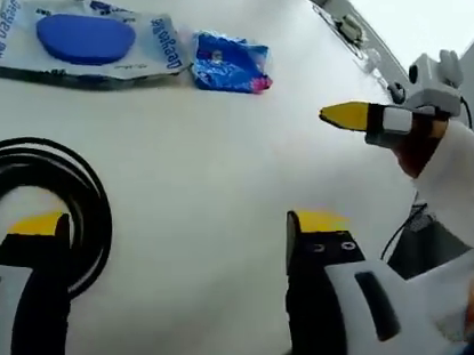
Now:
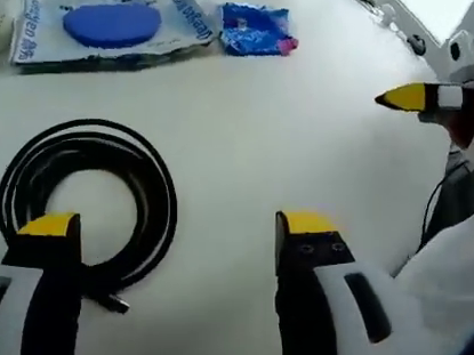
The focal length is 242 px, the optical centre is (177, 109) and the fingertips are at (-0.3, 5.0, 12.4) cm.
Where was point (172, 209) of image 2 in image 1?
[109, 233]
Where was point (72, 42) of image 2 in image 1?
[42, 51]
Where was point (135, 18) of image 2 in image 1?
[108, 35]
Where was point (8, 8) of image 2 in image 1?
out of view
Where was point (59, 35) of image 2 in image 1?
[31, 41]
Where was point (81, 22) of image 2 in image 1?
[53, 32]
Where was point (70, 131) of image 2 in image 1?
[20, 147]
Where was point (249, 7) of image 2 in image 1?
[227, 39]
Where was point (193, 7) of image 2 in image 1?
[169, 32]
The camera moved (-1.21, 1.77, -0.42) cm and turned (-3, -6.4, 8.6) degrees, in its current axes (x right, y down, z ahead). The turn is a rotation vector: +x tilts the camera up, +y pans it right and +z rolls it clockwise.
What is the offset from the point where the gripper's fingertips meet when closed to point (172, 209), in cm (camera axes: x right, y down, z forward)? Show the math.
In image 1: (109, 233)
Lens distortion: too large to triangulate
Depth by eye: about 14.8 cm
Right of the camera: about -0.3 cm
Down from the camera: about 6.5 cm
Offset = (right, down, depth) - fingertips = (-0.3, 6.5, 14.8) - (-0.3, 5.0, 12.4) = (0.0, 1.5, 2.4) cm
Between the fingers? no
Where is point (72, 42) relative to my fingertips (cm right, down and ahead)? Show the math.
In image 1: (42, 51)
Lens distortion: too large to triangulate
Depth by eye: about 21.4 cm
Right of the camera: about -10.3 cm
Down from the camera: about -6.5 cm
Offset = (right, down, depth) - fingertips = (-10.3, -6.5, 21.4) - (-0.3, 5.0, 12.4) = (-10.0, -11.5, 9.0) cm
Between the fingers? no
